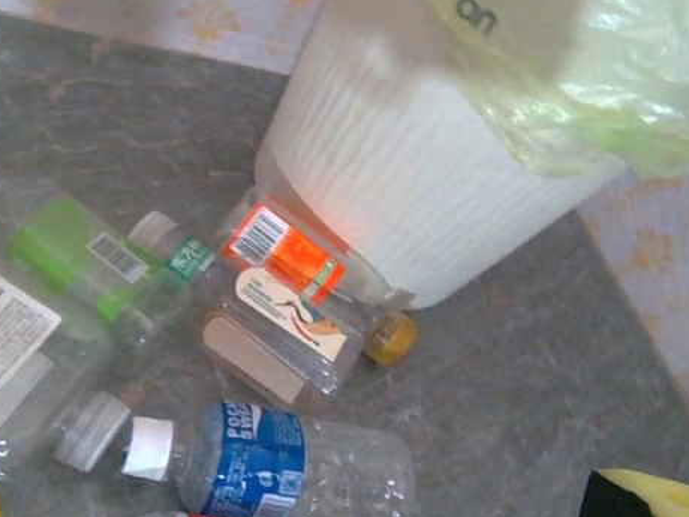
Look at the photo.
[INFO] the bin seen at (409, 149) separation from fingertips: 12 in
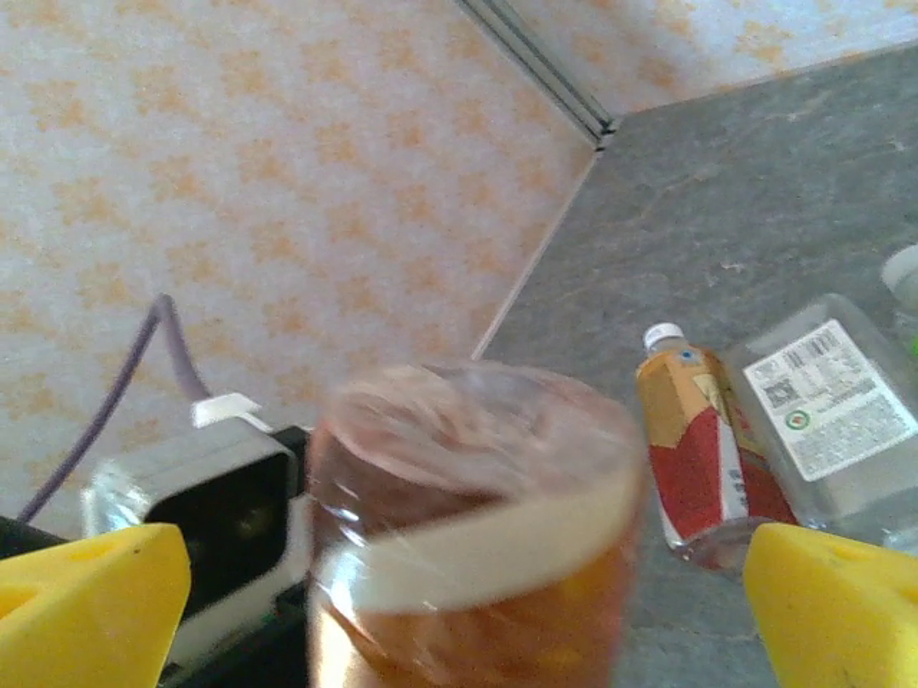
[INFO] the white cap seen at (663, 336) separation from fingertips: 15 in
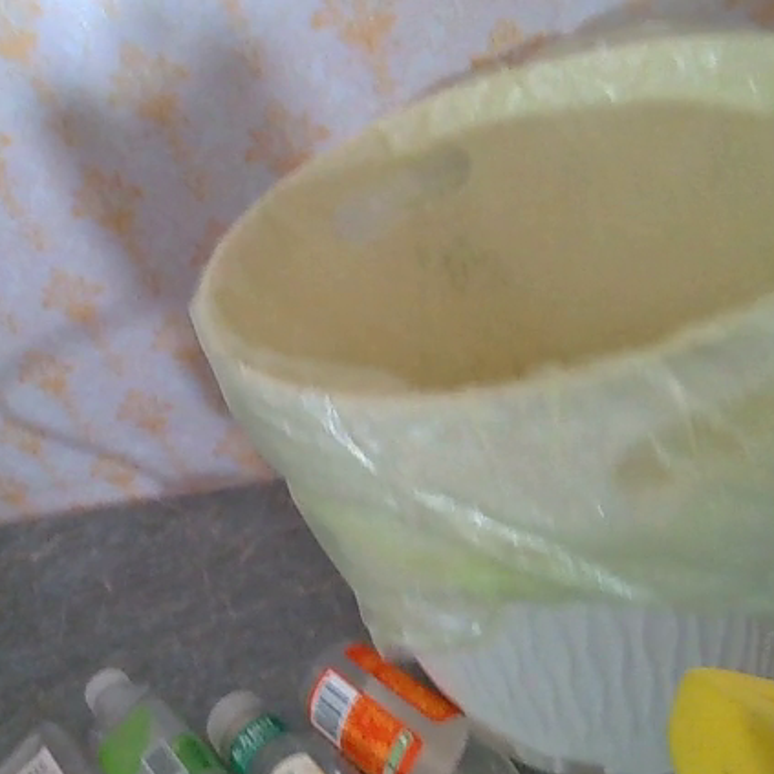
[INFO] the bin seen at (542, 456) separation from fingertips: 4 in
